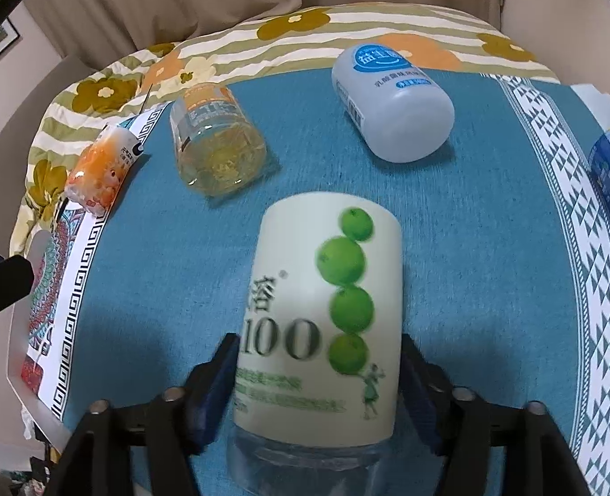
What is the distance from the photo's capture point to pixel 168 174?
0.222 meters

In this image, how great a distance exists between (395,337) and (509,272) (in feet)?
0.306

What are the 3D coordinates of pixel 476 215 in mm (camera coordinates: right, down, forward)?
(103, -21, 141)

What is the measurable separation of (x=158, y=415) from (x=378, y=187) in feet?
0.528

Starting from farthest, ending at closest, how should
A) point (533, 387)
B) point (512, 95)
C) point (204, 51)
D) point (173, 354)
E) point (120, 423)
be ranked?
point (204, 51)
point (512, 95)
point (173, 354)
point (533, 387)
point (120, 423)

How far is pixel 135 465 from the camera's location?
0.117m

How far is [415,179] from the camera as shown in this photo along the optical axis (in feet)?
0.528

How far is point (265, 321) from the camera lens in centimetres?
8.3

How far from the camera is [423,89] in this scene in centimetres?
11.7

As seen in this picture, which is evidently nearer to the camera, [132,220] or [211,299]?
[211,299]

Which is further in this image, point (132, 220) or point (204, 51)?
point (204, 51)

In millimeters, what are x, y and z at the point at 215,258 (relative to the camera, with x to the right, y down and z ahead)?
(-57, 6, 170)

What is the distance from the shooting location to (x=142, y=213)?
21.0cm

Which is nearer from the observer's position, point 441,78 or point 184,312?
point 184,312

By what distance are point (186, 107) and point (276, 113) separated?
8.5 centimetres

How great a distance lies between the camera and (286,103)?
0.738ft

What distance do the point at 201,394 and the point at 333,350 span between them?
4.4 cm

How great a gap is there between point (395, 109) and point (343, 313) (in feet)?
0.356

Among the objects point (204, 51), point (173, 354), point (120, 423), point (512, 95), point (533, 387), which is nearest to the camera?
point (120, 423)

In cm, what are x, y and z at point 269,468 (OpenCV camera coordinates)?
(-1.2, 6.8, 6.4)

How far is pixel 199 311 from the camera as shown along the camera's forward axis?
0.157 metres

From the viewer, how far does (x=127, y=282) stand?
0.183 m

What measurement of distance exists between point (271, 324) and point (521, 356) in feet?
0.427
